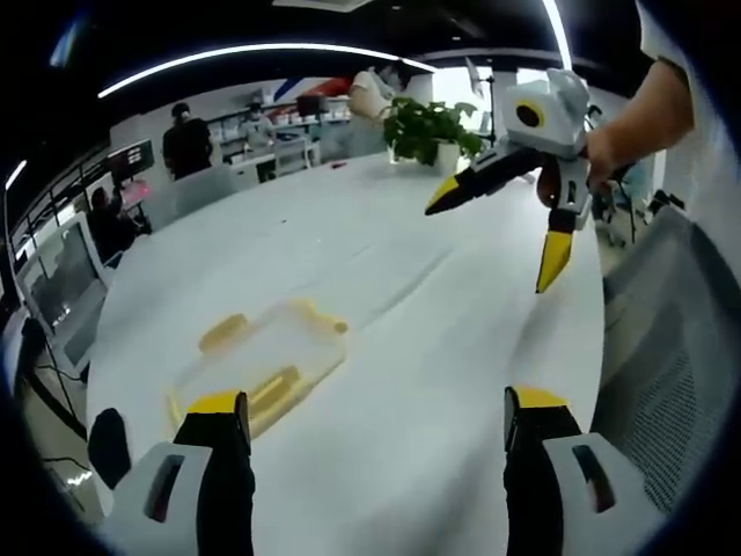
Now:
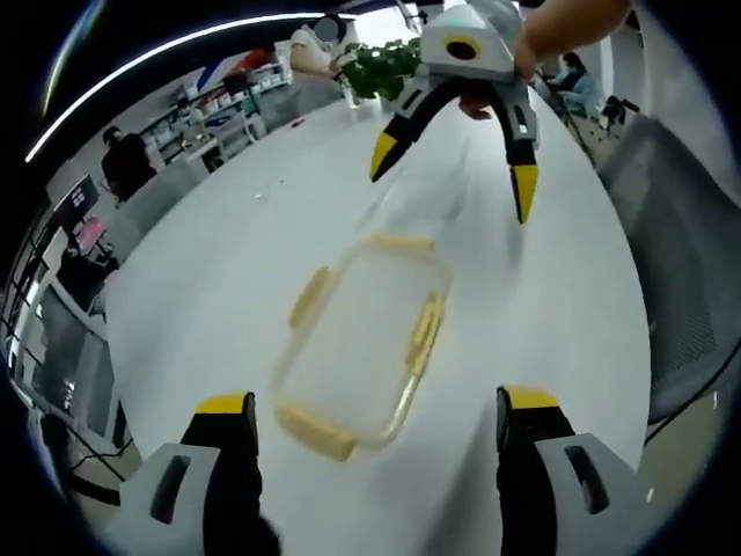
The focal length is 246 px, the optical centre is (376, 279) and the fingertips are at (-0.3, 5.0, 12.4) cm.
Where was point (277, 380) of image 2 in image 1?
[178, 385]
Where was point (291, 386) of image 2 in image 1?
[184, 392]
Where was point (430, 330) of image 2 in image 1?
[290, 388]
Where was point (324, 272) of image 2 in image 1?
[240, 318]
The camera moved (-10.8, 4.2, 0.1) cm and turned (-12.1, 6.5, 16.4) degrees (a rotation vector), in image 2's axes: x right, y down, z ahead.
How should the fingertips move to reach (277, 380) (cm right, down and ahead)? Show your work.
In image 1: (178, 385)
Lens distortion: too large to triangulate
Depth ≈ 18.3 cm
Right of the camera ≈ -8.4 cm
Down from the camera ≈ 8.5 cm
Offset = (right, down, depth) − fingertips = (-8.4, 8.5, 18.3) − (-0.3, 5.0, 12.4) = (-8.1, 3.5, 5.9) cm
Between the fingers? no
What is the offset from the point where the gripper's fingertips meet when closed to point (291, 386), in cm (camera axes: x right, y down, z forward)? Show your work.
In image 1: (184, 392)
Lens distortion: too large to triangulate
Depth ≈ 17.7 cm
Right of the camera ≈ -6.9 cm
Down from the camera ≈ 8.6 cm
Offset = (right, down, depth) − fingertips = (-6.9, 8.6, 17.7) − (-0.3, 5.0, 12.4) = (-6.6, 3.6, 5.3) cm
Between the fingers? no
